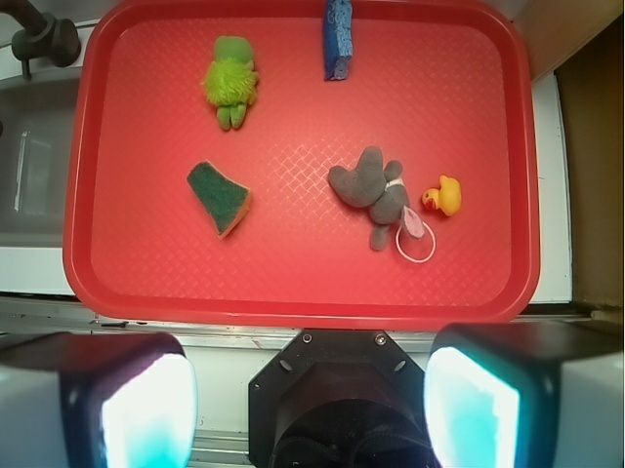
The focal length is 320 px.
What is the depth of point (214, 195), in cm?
26.1
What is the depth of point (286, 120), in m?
0.294
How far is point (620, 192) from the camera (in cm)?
22.9
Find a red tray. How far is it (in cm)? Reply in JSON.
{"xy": [294, 292], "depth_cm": 28.4}
